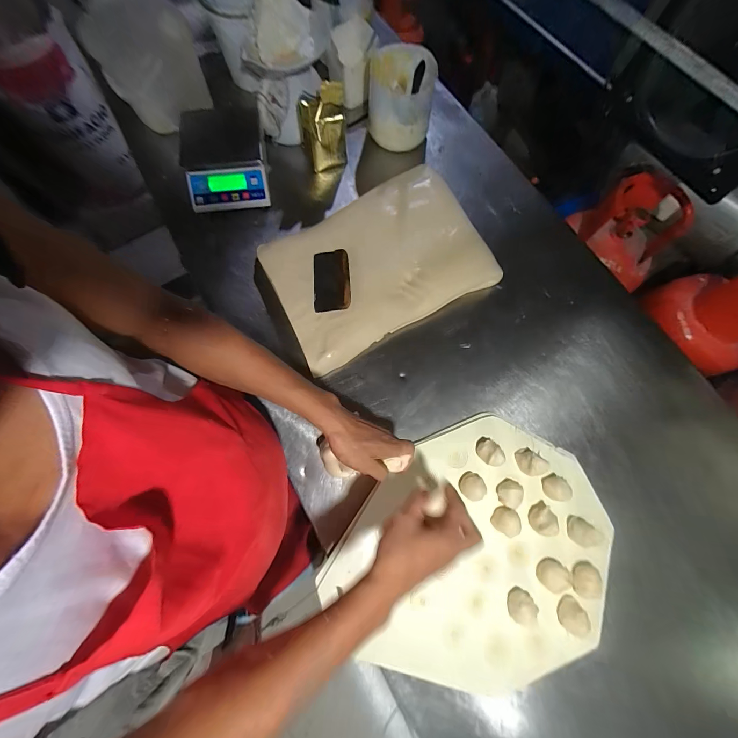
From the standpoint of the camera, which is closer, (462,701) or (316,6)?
(462,701)

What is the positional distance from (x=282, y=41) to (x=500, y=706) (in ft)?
4.482

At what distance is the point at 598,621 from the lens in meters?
0.519

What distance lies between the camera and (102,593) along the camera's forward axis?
21.6 cm

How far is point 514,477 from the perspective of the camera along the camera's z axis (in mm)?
600

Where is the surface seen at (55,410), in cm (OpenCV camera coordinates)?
(-20.5, 2.7, 20.9)

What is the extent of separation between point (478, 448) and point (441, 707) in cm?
41.5

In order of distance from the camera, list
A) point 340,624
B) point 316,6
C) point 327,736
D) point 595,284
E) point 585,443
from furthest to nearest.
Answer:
point 327,736
point 316,6
point 595,284
point 585,443
point 340,624

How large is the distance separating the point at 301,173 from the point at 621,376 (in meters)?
0.908

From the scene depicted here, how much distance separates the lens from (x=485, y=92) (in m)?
1.715

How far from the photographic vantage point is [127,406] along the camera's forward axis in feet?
0.832

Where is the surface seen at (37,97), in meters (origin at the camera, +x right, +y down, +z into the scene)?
(-1.443, -1.181, 1.386)

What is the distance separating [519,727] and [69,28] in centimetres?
273.0

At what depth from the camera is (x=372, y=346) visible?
2.225 feet

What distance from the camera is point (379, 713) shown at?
115.4 cm

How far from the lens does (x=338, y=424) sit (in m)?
0.430

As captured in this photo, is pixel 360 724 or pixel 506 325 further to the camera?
pixel 360 724

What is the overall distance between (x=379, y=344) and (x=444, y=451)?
253 mm

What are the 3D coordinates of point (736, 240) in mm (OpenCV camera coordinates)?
(1082, -379, 938)

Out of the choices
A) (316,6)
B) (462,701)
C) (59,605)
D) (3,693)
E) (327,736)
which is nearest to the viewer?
(3,693)

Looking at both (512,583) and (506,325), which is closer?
(512,583)

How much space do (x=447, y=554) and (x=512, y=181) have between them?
87.3 cm

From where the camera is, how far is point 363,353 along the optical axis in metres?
0.673
